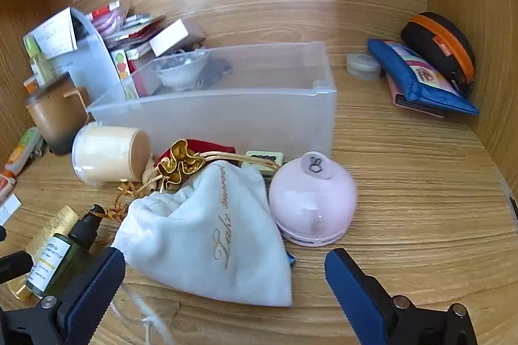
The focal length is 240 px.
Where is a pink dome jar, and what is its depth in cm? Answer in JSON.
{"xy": [314, 200], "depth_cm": 13.3}
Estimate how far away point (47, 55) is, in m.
0.30
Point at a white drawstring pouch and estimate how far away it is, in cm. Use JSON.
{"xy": [212, 237], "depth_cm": 12.2}
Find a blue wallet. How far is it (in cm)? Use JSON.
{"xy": [419, 80], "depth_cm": 18.9}
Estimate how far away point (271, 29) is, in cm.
35.2
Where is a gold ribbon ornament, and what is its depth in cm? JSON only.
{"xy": [181, 160], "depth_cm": 16.7}
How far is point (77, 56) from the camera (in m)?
0.32
